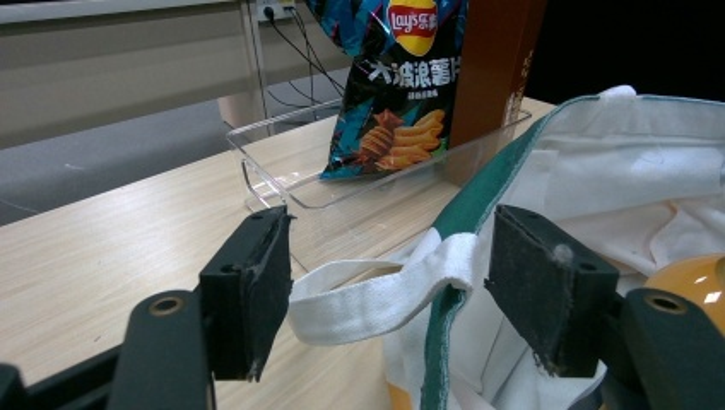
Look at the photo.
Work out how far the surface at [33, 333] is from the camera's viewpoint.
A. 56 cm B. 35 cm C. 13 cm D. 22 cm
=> B. 35 cm
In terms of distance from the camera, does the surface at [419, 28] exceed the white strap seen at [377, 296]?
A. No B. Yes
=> B. Yes
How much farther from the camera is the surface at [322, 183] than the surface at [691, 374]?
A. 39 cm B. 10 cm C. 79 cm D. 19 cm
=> A. 39 cm
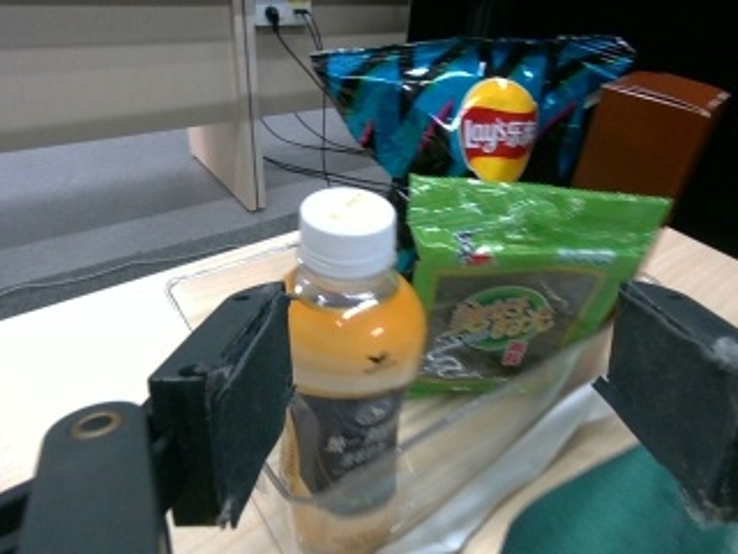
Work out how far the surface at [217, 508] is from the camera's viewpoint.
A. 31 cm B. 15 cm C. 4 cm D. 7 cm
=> D. 7 cm
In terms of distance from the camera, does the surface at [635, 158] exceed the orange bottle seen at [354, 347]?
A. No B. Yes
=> B. Yes
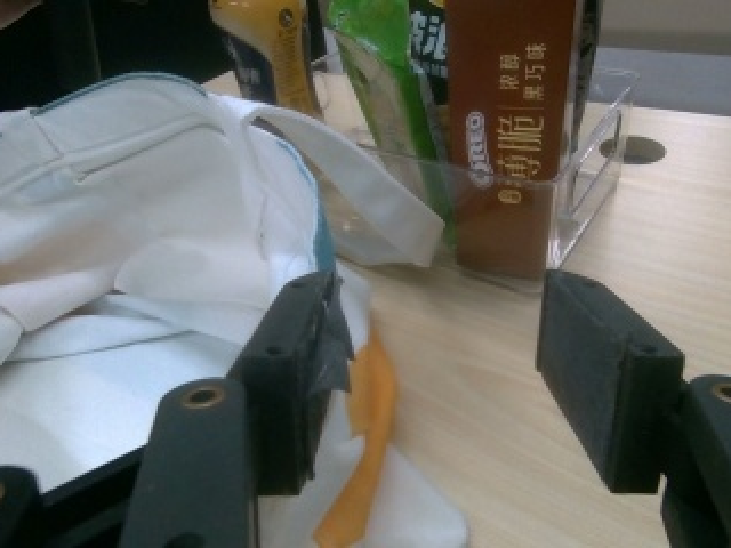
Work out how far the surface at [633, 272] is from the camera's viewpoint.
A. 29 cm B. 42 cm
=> A. 29 cm
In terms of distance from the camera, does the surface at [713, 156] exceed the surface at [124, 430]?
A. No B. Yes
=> B. Yes
